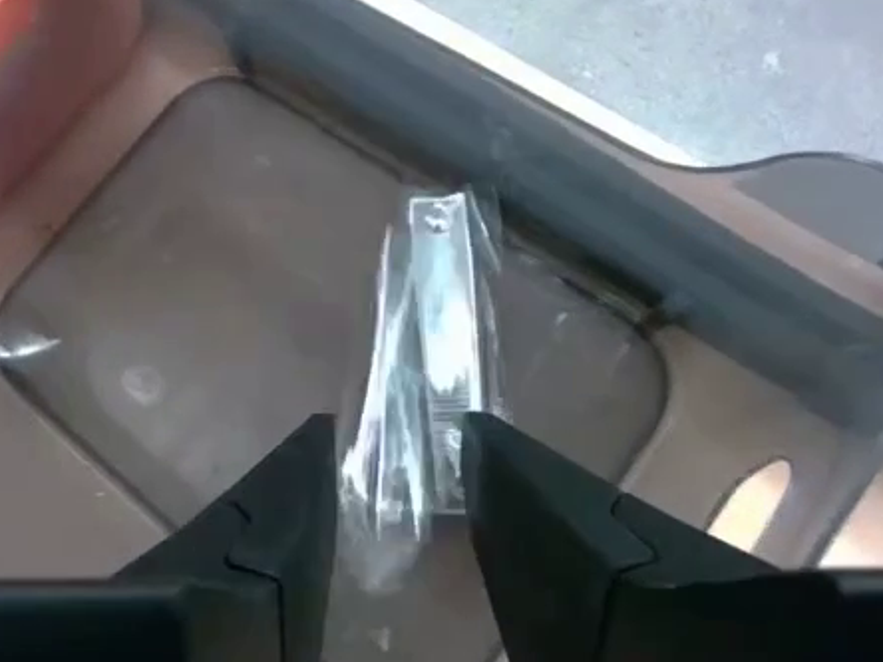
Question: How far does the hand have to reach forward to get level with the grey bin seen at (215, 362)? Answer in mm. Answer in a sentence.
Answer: The along-axis distance from the fingertips to the grey bin seen at (215, 362) works out to 77 mm.

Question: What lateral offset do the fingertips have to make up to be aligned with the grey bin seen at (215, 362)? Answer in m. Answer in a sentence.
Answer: The left-right offset of the grey bin seen at (215, 362) with respect to the end effector is 0.05 m to the left.

